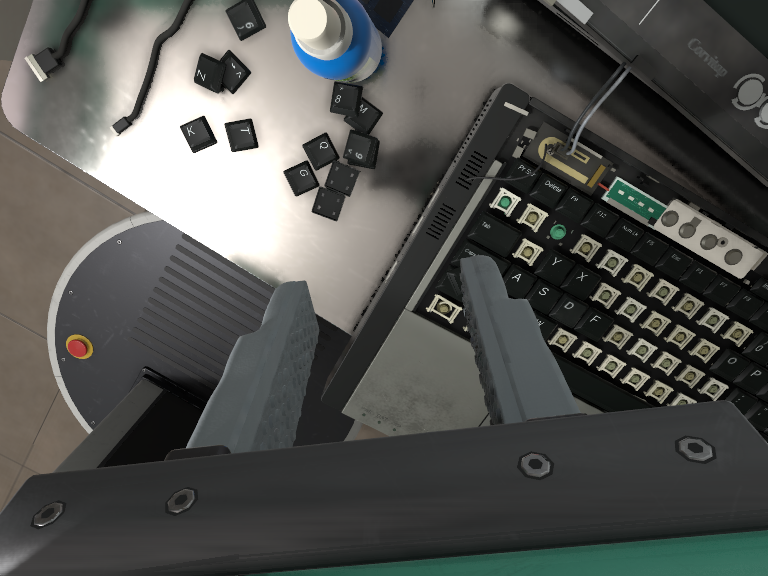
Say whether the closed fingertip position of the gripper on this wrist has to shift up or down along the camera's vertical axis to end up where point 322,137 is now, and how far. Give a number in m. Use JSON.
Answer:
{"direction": "up", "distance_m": 0.095}

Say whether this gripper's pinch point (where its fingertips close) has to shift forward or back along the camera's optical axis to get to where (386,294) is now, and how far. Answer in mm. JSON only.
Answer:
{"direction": "forward", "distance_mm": 156}

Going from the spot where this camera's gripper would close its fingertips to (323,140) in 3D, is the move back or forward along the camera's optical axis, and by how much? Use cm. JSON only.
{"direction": "forward", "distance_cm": 14.9}

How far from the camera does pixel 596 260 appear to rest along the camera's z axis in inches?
12.18

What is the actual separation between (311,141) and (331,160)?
0.055 feet

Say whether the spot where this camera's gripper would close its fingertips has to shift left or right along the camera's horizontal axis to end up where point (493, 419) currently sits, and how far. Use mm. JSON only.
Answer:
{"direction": "right", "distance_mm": 23}

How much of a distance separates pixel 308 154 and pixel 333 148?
16 mm

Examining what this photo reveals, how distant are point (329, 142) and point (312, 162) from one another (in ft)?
0.056

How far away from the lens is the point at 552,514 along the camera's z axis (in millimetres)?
62

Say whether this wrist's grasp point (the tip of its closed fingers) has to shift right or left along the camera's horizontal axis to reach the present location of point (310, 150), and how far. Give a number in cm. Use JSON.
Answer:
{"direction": "left", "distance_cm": 4.7}

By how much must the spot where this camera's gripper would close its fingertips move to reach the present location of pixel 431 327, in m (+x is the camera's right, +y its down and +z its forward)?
(0.030, 0.023, 0.162)

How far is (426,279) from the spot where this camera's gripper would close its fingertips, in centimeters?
15.3

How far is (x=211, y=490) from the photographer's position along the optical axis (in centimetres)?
7.4

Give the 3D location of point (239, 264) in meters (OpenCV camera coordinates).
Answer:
(-0.100, -0.016, 0.349)

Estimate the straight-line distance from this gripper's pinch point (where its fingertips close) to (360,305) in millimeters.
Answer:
191

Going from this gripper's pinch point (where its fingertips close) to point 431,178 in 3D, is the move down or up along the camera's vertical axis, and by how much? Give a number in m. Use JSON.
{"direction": "up", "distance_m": 0.072}

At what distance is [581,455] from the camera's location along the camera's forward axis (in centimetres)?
6.9

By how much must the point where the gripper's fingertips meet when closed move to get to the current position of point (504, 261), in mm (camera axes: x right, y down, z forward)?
(72, -18, 141)

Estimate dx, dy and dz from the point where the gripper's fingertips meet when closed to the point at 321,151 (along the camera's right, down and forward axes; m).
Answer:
(-0.040, -0.088, 0.151)

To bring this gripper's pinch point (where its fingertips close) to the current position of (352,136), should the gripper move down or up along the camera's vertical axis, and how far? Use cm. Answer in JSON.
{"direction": "up", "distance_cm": 9.5}
